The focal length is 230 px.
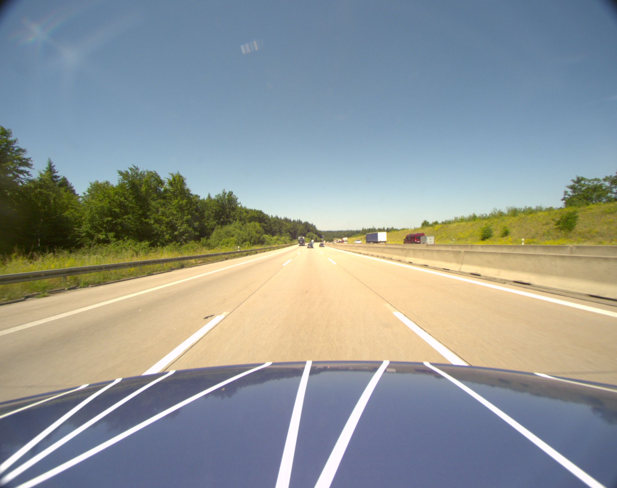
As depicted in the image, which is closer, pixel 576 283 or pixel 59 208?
pixel 576 283

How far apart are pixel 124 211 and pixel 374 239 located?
206 feet

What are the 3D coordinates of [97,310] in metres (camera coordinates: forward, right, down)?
(6.27, -5.80, 1.82)

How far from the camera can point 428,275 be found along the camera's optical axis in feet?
34.4

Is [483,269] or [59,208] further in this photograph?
[59,208]

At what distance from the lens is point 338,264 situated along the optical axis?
1719cm

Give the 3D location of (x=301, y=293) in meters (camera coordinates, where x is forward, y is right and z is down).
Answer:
(7.50, -0.23, 1.64)

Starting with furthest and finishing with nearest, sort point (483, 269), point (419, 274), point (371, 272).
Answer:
1. point (371, 272)
2. point (419, 274)
3. point (483, 269)

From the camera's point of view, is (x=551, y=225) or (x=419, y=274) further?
(x=551, y=225)

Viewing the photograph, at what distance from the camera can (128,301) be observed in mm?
7192

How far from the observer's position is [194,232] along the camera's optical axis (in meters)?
49.7

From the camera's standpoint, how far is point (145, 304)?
678 centimetres

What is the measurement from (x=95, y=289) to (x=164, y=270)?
491 cm

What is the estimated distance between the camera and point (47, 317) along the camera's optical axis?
5724 millimetres

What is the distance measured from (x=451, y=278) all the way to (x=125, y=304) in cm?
1187

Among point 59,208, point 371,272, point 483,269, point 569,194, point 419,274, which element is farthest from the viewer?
point 569,194

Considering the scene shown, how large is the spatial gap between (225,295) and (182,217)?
48.5 meters

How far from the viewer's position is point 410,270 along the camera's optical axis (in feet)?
40.6

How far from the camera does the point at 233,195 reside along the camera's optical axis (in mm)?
76346

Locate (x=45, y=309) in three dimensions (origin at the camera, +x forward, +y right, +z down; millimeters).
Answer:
(6500, -7479, 1862)

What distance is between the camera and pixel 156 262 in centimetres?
1390

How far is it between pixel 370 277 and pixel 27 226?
4510 centimetres

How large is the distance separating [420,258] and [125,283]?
16098 millimetres
